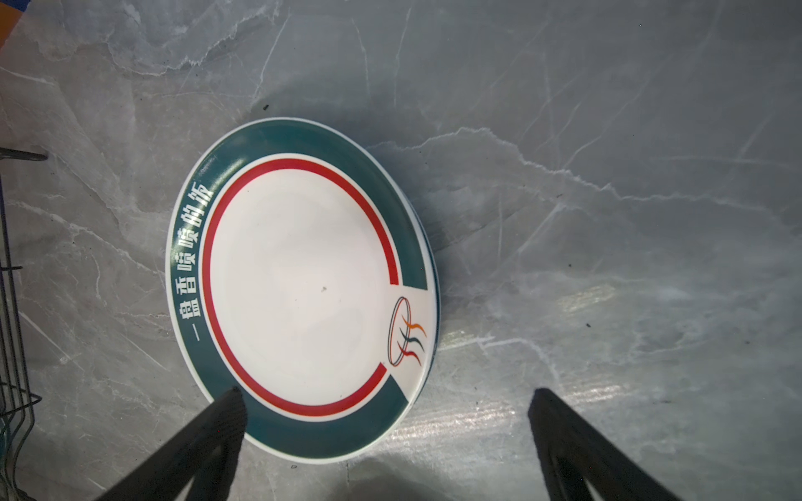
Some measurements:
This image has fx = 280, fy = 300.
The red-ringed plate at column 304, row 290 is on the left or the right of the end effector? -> Left
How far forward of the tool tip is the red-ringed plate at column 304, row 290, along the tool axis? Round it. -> 8 cm
